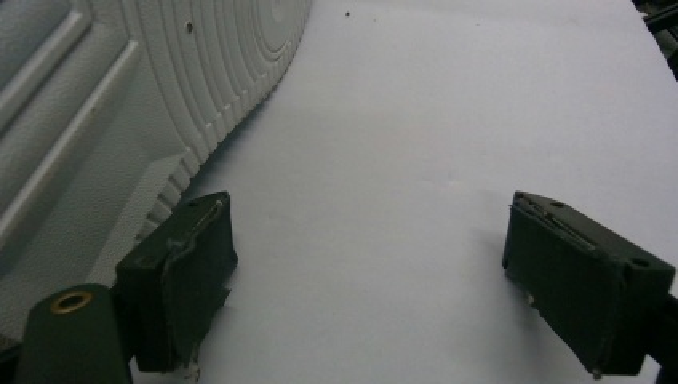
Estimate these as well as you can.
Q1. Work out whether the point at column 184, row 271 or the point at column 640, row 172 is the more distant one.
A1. point at column 640, row 172

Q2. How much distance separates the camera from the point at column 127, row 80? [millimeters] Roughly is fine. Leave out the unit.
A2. 72

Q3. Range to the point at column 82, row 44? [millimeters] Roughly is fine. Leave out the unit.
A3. 61

